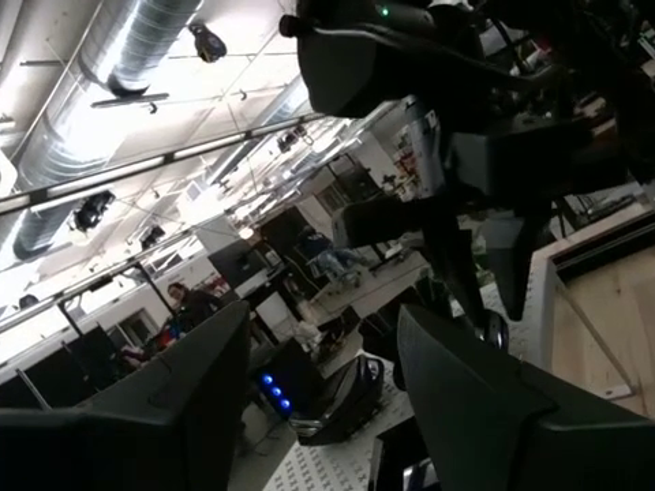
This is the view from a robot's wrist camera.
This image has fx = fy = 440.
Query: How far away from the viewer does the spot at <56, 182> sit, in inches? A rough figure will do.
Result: 118 inches
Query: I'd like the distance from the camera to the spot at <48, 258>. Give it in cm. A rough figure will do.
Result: 424 centimetres
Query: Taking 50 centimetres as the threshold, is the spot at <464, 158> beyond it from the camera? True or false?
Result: false
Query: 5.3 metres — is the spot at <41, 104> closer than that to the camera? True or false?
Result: true
